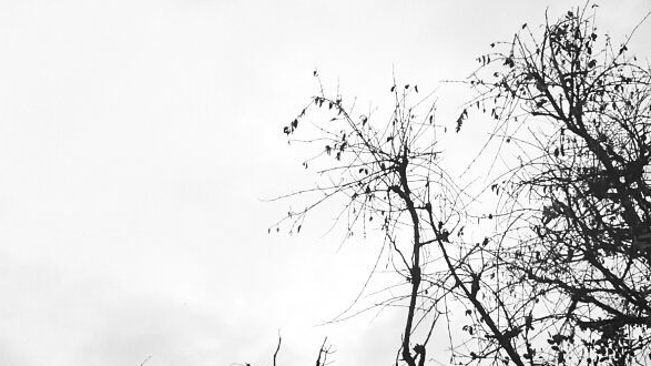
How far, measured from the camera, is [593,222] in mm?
8042

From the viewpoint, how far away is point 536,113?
976 cm

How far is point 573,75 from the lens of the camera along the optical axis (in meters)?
9.67

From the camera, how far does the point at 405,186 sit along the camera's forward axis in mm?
7381
